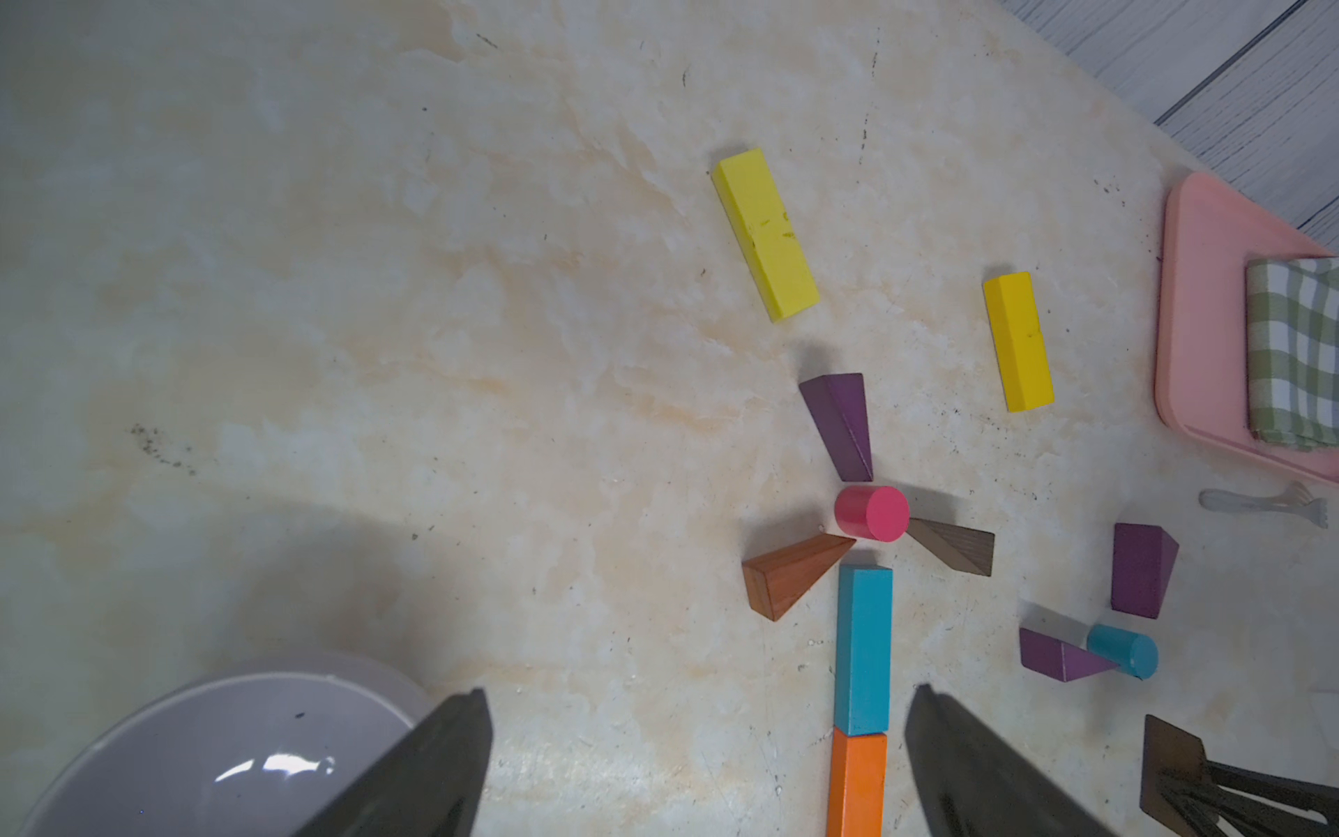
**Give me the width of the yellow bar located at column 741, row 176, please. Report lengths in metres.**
~0.032 m.

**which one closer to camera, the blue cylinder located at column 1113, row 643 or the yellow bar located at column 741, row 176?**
The yellow bar.

